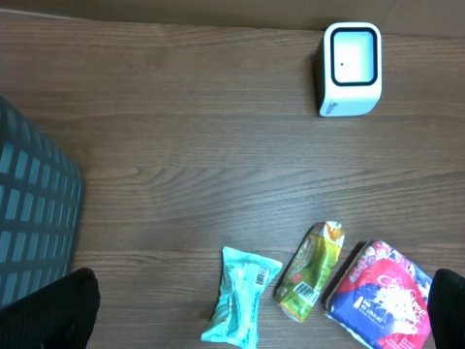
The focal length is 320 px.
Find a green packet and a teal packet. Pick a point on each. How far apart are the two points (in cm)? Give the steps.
Green packet: at (313, 262), depth ~ 42.3 cm
Teal packet: at (251, 270), depth ~ 43.1 cm
Difference across the image ~ 8.5 cm
Depth difference = 43.1 - 42.3 = 0.8 cm
Straight-line distance = sqrt(difference across the image**2 + depth difference**2) = sqrt(8.5**2 + 0.8**2) = 8.5 cm
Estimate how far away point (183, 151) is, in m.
0.490
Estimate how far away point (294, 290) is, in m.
0.408
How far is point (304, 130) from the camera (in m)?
0.517
